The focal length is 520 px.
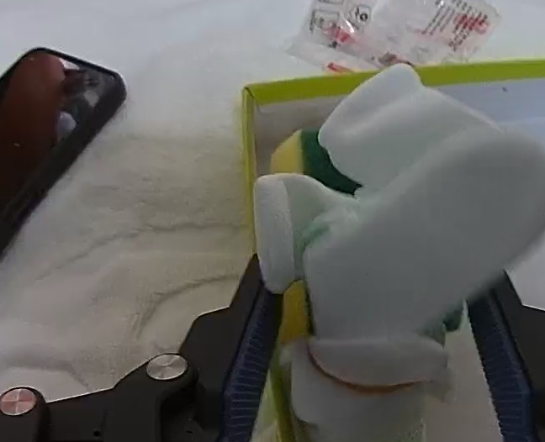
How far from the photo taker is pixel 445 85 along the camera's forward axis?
0.622ft

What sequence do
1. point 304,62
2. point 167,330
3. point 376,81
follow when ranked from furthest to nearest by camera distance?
point 304,62 → point 167,330 → point 376,81

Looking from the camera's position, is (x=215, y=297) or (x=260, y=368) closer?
(x=260, y=368)

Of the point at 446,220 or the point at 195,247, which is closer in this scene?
the point at 446,220

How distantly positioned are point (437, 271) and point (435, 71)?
118 mm

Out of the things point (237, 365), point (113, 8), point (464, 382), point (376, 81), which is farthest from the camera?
point (113, 8)

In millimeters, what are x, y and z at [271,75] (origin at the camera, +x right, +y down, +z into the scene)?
(-1, -67, 233)

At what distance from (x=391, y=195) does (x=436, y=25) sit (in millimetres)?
187

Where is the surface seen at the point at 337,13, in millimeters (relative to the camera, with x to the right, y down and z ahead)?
(30, -101, 237)

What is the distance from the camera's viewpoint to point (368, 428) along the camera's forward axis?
112 mm

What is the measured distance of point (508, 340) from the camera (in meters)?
0.08

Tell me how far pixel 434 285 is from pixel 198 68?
0.18m

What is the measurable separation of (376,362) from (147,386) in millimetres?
46

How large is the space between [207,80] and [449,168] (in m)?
0.17

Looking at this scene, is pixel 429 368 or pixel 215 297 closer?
pixel 429 368

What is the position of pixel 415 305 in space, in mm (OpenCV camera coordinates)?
(27, 17, 96)

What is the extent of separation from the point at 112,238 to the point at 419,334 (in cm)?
12.8

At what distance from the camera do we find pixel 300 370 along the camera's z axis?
11.2 cm

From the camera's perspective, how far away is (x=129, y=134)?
0.707 ft

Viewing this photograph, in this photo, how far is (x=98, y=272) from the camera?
0.18 metres

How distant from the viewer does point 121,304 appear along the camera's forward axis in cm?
17.5

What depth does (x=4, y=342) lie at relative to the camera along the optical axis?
0.17 meters

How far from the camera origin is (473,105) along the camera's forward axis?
0.651 ft
